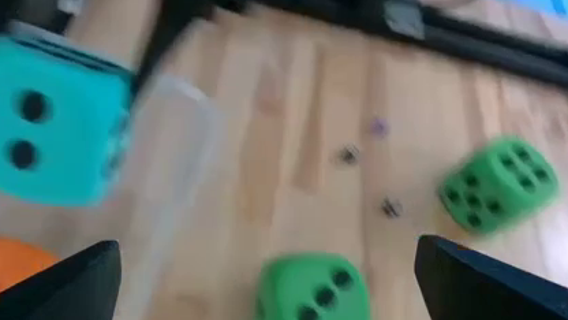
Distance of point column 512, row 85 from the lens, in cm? 68.3
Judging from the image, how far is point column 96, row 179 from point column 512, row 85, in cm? 63.2
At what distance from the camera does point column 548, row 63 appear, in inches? 28.1
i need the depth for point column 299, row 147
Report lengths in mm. 512
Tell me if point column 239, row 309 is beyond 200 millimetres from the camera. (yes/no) Yes
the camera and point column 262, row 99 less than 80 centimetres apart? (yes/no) Yes
